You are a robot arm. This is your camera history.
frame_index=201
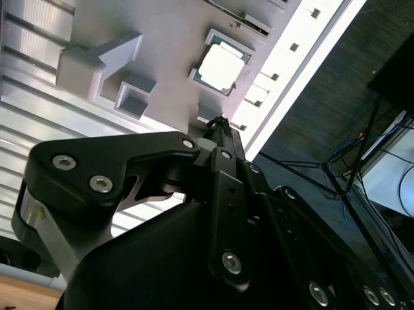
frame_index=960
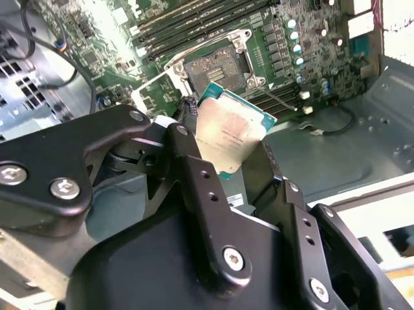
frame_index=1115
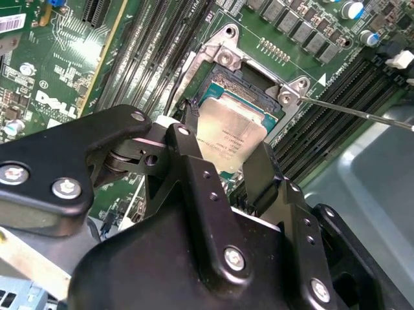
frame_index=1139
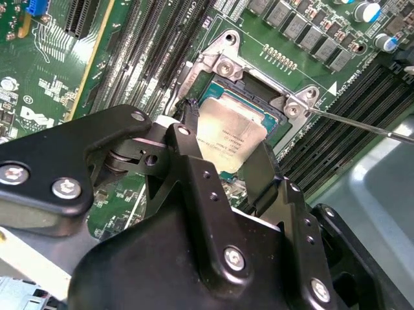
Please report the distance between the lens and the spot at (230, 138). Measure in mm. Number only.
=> 156
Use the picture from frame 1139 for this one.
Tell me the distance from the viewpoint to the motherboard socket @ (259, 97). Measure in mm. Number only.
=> 149
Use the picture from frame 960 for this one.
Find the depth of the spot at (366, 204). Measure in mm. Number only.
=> 206
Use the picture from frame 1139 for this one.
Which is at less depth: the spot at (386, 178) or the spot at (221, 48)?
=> spot at (221, 48)
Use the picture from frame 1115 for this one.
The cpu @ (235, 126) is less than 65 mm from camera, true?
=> no
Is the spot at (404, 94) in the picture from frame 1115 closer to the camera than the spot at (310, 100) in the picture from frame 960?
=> yes
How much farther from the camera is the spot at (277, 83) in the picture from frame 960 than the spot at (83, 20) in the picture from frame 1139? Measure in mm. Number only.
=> 187
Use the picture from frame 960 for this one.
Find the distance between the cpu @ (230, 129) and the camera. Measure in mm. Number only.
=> 152
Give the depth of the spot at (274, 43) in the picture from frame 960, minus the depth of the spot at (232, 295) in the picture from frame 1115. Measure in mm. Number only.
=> 213
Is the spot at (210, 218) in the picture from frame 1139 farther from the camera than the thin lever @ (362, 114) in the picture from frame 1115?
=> no
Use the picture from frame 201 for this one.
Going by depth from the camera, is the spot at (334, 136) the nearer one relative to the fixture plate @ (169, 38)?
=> no
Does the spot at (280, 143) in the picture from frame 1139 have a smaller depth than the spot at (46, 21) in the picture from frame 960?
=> yes
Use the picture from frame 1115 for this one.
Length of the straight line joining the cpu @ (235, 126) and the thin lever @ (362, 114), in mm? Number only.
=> 64
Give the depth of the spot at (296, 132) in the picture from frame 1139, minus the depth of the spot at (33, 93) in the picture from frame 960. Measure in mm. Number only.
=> -141
